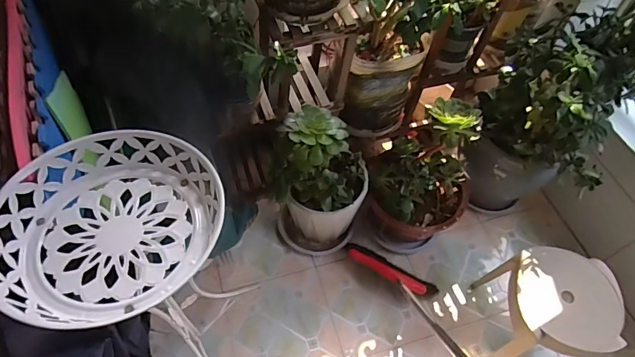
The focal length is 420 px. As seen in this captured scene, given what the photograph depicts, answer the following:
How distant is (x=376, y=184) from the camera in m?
1.25

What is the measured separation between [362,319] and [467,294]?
0.34m

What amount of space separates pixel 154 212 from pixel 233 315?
0.67m

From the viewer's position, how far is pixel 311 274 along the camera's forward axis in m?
1.30

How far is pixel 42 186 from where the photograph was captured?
2.093 feet

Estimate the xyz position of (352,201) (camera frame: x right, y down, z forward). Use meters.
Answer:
(0.096, 0.064, 1.155)

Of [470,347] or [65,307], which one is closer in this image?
[65,307]

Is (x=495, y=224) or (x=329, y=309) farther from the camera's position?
(x=495, y=224)

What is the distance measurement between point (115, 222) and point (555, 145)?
40.44 inches

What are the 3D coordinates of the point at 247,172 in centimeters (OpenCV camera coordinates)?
(-24.6, -2.0, 147.4)

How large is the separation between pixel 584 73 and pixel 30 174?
3.541ft

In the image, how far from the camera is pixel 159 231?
0.64 meters

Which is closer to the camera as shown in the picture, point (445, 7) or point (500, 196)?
point (445, 7)

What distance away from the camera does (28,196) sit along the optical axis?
0.62m

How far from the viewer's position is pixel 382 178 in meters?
1.24

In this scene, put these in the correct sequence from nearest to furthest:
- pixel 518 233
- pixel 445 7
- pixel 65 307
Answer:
pixel 65 307, pixel 445 7, pixel 518 233

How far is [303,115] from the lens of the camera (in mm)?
1042

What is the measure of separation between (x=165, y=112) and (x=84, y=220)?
0.41m

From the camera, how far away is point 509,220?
4.700 ft

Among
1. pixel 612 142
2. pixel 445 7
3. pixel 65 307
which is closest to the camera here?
pixel 65 307

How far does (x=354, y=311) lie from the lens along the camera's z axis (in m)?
1.26

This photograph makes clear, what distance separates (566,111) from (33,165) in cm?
102.3

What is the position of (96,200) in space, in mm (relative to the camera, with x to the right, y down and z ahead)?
(-348, 35, 658)
